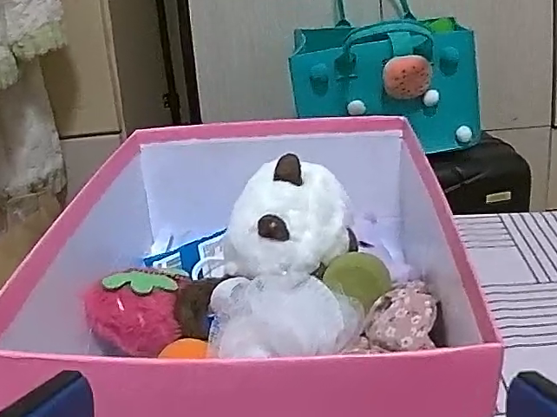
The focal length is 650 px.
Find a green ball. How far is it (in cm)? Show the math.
Location: (357, 276)
Opposite edges: (337, 256), (378, 298)
Apparent span = sqrt((378 - 337)^2 + (298 - 256)^2) = 59 px
Real span ≈ 3.4 cm
Distance from the camera = focal length * real span / apparent span = 650 * 3.4 / 59 = 37.5 cm
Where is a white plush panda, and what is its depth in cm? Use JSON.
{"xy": [286, 246], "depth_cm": 36.6}
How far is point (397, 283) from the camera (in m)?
0.397
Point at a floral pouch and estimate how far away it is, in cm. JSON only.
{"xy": [403, 319], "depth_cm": 32.8}
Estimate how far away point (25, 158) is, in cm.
120.7
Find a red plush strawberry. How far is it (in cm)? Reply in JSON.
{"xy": [135, 312], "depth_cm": 35.9}
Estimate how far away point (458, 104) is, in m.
1.017
